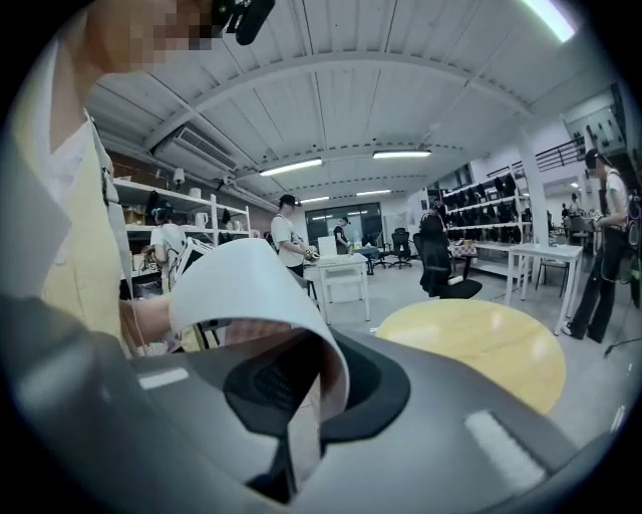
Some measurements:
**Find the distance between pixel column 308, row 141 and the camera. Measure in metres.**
2.315 m

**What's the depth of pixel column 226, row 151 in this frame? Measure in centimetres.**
206.5 cm

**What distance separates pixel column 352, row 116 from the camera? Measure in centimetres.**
178.6 cm

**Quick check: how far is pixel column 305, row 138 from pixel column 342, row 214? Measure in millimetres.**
2534 mm

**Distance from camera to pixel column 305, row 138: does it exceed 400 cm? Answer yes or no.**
no

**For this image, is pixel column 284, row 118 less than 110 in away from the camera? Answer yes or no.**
yes

